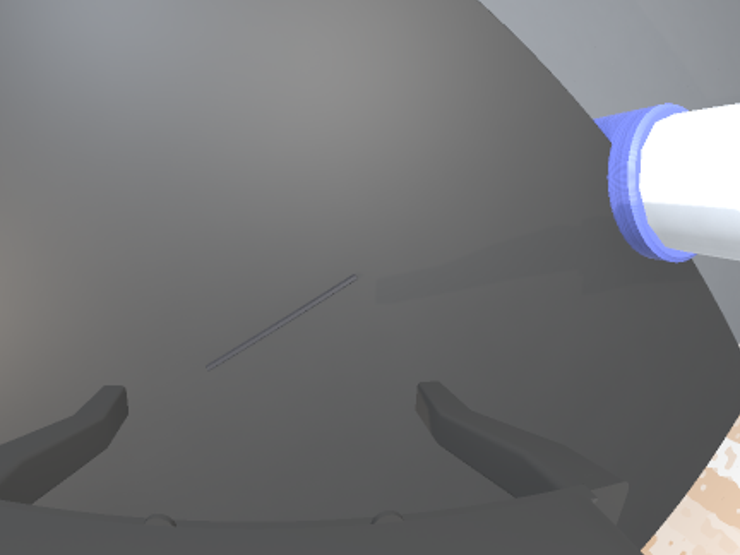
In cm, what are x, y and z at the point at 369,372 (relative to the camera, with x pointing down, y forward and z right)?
(4.5, 23.2, 0.0)

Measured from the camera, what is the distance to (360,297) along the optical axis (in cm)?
22.5

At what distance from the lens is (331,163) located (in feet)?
0.70

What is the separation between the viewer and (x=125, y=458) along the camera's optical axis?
0.689 ft

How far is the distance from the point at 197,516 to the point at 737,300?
1594 mm

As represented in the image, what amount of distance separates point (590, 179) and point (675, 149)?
2.08 inches

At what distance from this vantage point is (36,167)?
181 mm

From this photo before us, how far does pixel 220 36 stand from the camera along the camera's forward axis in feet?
0.63

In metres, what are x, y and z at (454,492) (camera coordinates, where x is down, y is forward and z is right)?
(0.119, 0.255, 0.051)

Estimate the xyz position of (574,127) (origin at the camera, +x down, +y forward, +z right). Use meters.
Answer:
(-0.078, 0.240, 0.113)

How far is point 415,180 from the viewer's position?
22.3cm

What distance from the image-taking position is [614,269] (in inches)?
10.17

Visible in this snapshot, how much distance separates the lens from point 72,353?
0.646 feet

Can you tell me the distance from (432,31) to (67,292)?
21.3 centimetres

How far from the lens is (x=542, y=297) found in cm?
24.8

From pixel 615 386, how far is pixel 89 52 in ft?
1.11
